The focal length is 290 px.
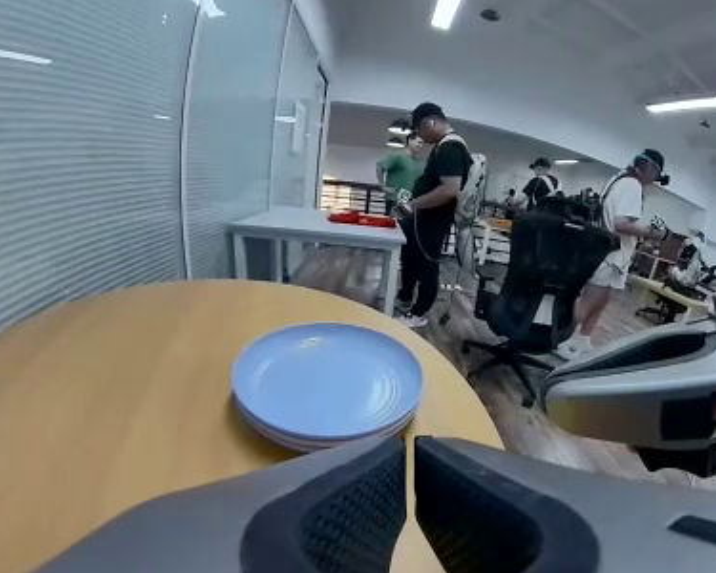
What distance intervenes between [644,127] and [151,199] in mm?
7285

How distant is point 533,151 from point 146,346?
6132mm

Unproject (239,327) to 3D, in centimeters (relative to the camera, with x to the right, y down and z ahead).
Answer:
(-23.6, 7.9, 56.2)

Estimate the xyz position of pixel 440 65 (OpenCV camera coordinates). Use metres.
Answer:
(1.185, -3.599, 3.923)

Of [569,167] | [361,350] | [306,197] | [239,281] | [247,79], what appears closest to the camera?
[361,350]

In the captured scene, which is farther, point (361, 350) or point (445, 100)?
point (445, 100)

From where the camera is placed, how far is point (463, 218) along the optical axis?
6.472 feet

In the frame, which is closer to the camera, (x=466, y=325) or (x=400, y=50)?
(x=466, y=325)

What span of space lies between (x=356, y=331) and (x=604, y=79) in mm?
6406

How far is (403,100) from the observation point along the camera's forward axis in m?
4.26

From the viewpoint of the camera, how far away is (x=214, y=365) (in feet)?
1.46

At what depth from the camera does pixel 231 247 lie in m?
1.76

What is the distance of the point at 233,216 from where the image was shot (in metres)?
1.73

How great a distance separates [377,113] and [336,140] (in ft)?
2.75

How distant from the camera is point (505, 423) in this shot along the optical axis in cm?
136.3

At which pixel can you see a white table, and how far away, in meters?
(310, 230), 1.644 meters

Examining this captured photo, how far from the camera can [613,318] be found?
9.456 feet

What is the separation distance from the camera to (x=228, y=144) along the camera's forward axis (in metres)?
1.51
